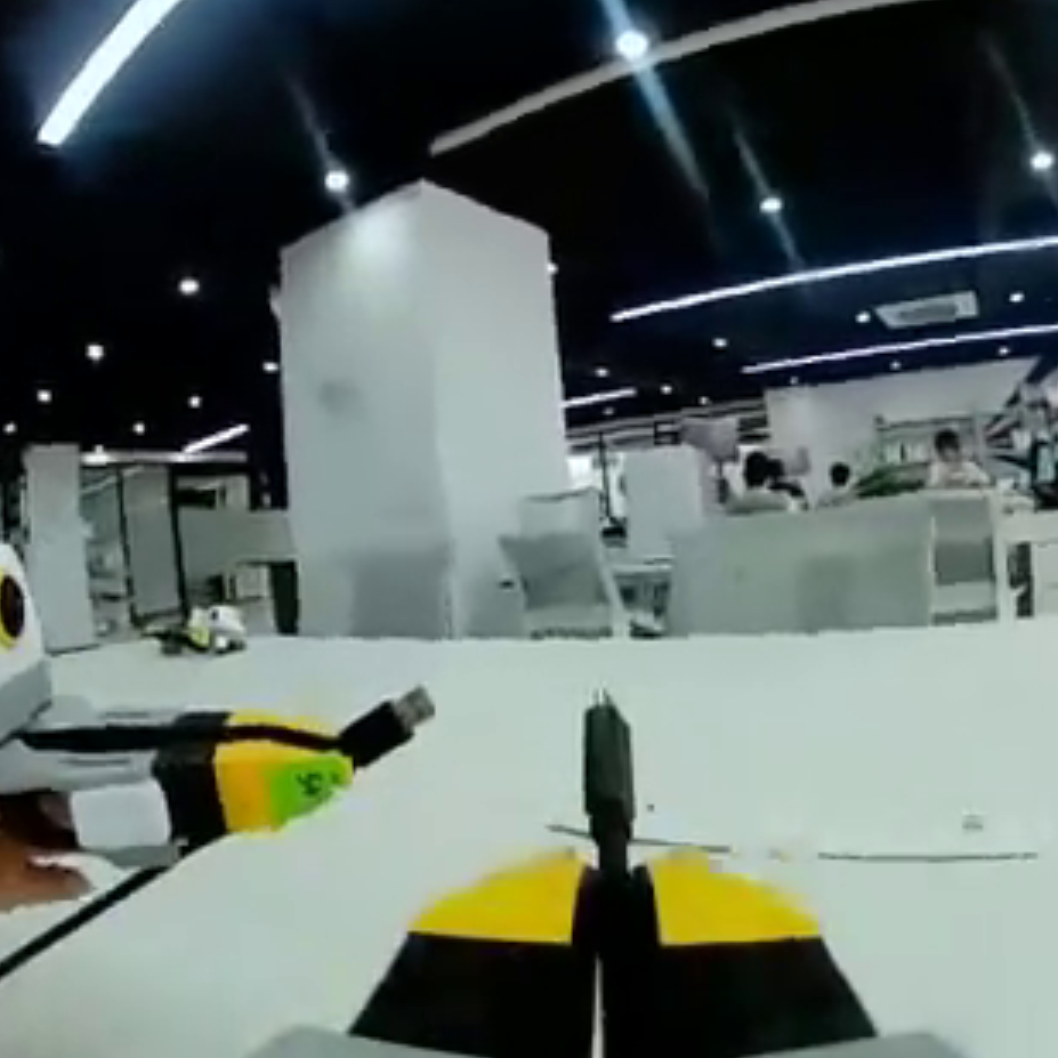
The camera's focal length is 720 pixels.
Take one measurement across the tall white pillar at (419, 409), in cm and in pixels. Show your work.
Physical span ≈ 142.5 cm
Edges: (286, 417), (560, 401)
Apparent span = sqrt((560 - 286)^2 + (417 - 401)^2) = 274 px
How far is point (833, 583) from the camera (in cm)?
104.3
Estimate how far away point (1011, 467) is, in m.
5.05
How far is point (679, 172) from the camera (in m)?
3.80
